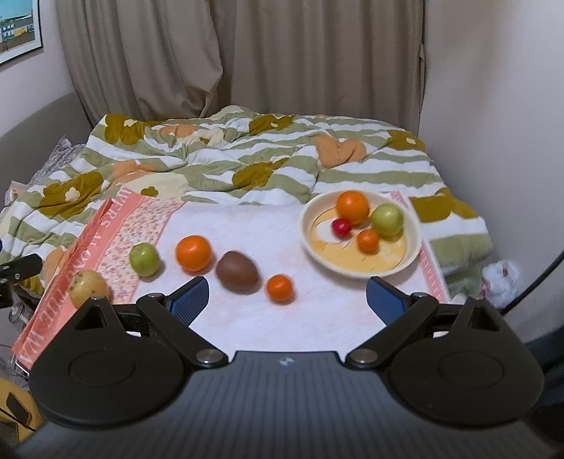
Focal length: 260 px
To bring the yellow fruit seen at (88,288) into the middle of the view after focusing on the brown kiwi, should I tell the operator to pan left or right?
Left
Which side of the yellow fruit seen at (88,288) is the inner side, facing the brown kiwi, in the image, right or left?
Right
